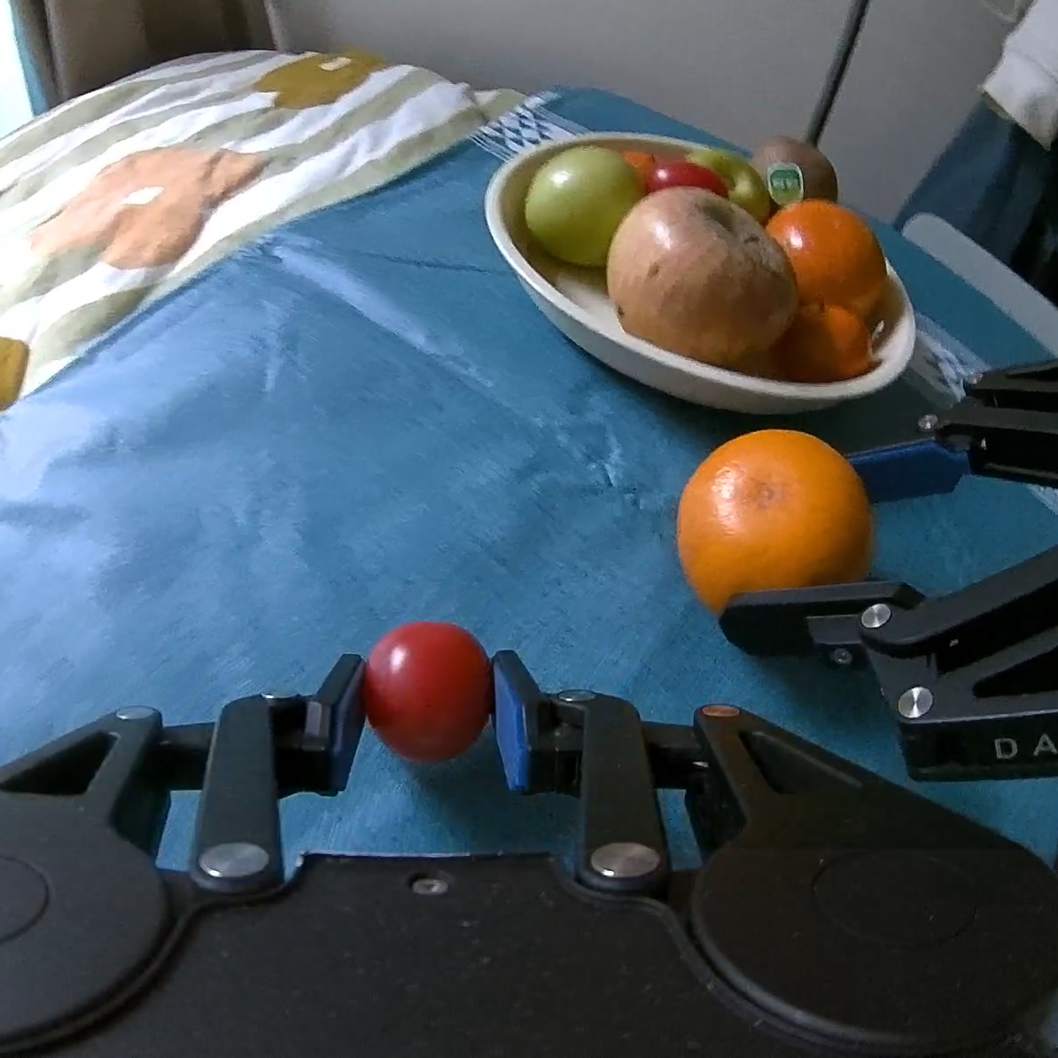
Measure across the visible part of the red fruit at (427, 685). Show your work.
Physical size ≈ 3.2 cm
Edges: (427, 623), (427, 761)
Apparent size = 761 - 623 = 138 px
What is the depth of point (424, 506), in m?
0.21
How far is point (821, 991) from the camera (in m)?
0.04
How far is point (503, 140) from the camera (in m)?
0.36
